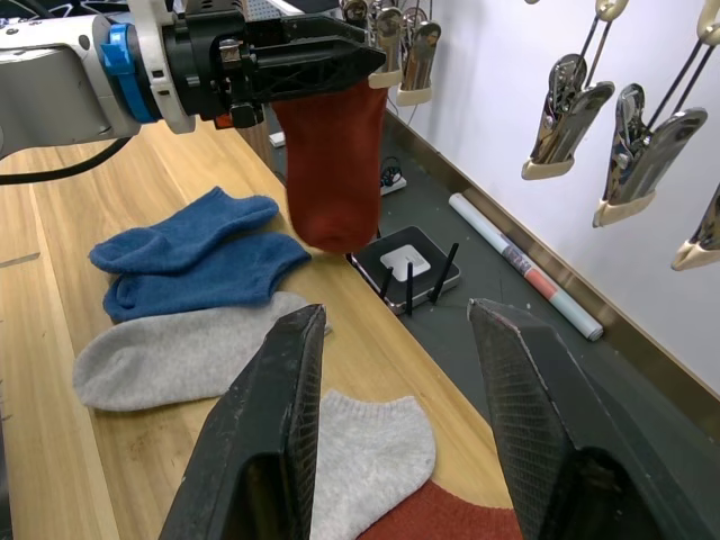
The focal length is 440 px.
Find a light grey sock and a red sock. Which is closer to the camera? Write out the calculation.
Light grey sock: pixel (149, 362), depth ≈ 33.3 cm
Red sock: pixel (339, 213), depth ≈ 37.5 cm
Depths: 33.3 < 37.5
Closer to the camera: light grey sock
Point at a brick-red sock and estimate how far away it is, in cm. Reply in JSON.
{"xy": [431, 514], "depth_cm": 26.6}
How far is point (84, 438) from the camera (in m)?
0.303
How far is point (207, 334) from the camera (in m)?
0.359
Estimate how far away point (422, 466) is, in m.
0.289
